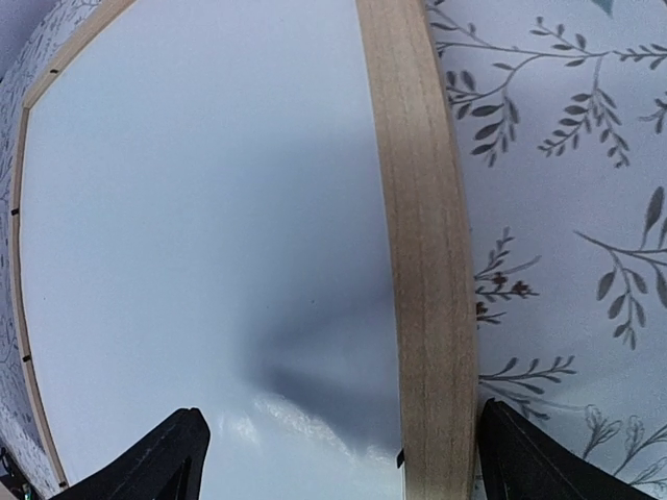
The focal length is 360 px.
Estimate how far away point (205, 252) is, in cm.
14.0
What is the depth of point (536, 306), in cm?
9.0
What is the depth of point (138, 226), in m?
0.159
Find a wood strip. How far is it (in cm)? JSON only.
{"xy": [429, 233], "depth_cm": 9.7}
